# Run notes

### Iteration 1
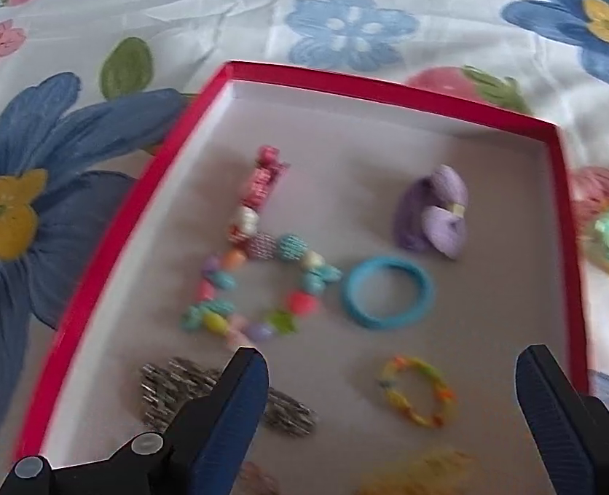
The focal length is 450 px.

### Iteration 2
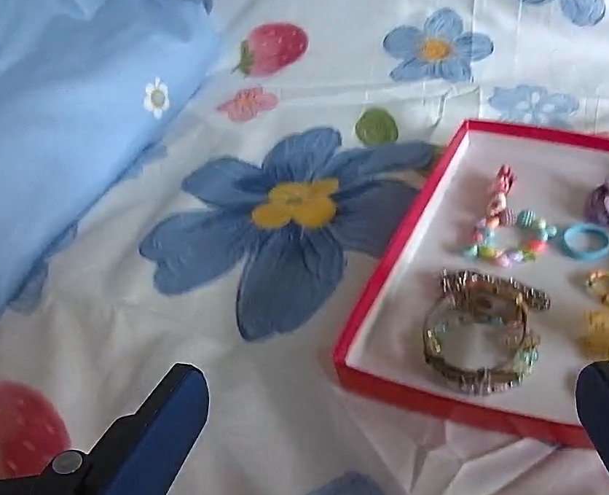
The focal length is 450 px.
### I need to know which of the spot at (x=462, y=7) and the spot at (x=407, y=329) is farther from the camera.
The spot at (x=462, y=7).

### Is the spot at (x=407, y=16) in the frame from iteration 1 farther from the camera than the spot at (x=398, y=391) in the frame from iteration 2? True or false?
True.

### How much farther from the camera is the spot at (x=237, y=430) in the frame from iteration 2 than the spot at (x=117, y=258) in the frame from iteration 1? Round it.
5 centimetres.

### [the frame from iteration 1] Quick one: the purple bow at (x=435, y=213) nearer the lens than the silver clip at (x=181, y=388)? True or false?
False.

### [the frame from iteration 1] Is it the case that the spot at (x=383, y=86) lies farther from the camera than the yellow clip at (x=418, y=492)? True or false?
True.

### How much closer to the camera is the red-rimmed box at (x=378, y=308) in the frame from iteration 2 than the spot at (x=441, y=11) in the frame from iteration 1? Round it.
9 centimetres.

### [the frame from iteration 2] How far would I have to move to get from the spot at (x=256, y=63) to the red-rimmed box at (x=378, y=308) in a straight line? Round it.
50 centimetres.

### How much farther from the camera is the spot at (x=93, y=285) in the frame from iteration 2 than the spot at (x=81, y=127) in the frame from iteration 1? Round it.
8 centimetres.

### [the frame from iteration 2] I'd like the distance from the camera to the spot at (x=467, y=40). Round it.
53 centimetres.

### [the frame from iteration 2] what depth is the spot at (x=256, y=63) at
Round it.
64 centimetres.

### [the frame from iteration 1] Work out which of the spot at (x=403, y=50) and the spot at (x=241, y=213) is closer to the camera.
The spot at (x=241, y=213).

